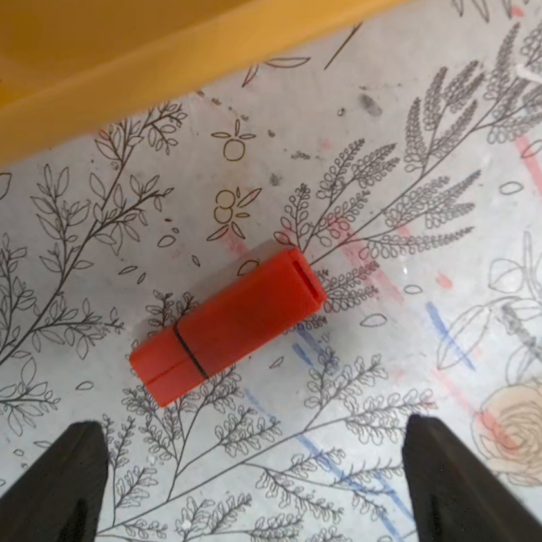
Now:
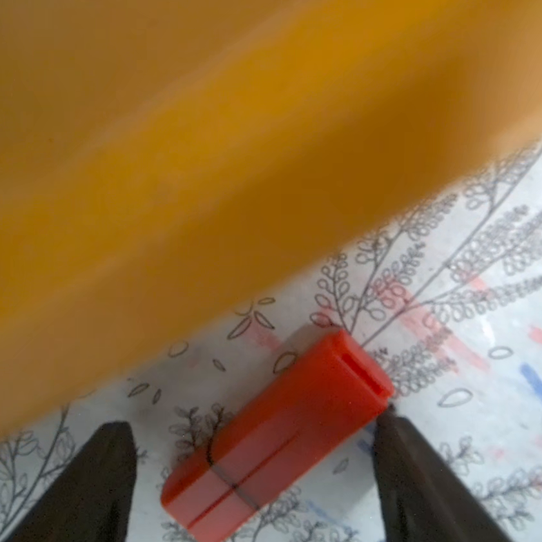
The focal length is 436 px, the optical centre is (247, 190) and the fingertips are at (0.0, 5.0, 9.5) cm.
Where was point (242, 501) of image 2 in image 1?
[193, 369]
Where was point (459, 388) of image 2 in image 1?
[378, 313]
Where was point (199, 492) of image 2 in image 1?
[160, 356]
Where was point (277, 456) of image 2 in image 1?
[227, 336]
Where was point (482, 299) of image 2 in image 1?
[405, 244]
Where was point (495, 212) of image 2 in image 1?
[425, 178]
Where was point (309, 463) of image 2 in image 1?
[251, 348]
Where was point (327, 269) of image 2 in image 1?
[293, 198]
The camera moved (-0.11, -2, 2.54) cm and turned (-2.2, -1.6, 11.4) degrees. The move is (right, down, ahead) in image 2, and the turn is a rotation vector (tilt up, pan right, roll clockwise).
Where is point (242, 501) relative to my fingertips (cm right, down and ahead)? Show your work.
Same point in image 1: (193, 369)
Lens distortion: small
With the camera's turn undone = (193, 369) rotated by (2.2, 1.6, -11.4) degrees = (240, 355)
Parallax in y = 355 - 501 = -146 px
Pixels from centre = 355 - 190 = 165 px
Depth = (focal length * move down - pixels from centre * move ahead) / parallax = (436 * (-2) - 165 * 2.54) / (-146) = (-872 - 419.1) / (-146) = -1291.1 / (-146) = 8.8 cm
Right of the camera ≈ -0.1 cm
Down from the camera ≈ 5.9 cm
From the fingertips = (right, down, depth) - fingertips = (-0.1, 5.9, 8.8) - (0.0, 5.0, 9.5) = (-0.1, 0.9, -0.7) cm
Is that point where the fingertips would close? yes
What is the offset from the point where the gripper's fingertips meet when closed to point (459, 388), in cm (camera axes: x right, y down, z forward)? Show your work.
Same point in image 1: (378, 313)
Lens distortion: small
With the camera's turn undone = (378, 313) rotated by (2.2, 1.6, -11.4) degrees = (410, 267)
Parallax in y = 267 - 388 = -121 px
Pixels from centre = 267 - 190 = 77 px
Depth = (focal length * move down - pixels from centre * move ahead) / parallax = (436 * (-2) - 77 * 2.54) / (-121) = (-872 - 195.58) / (-121) = -1067.58 / (-121) = 8.8 cm
Right of the camera ≈ 4.3 cm
Down from the camera ≈ 3.8 cm
From the fingertips = (right, down, depth) - fingertips = (4.3, 3.8, 8.8) - (0.0, 5.0, 9.5) = (4.3, -1.2, -0.7) cm
Is that point where the fingertips would close? maybe
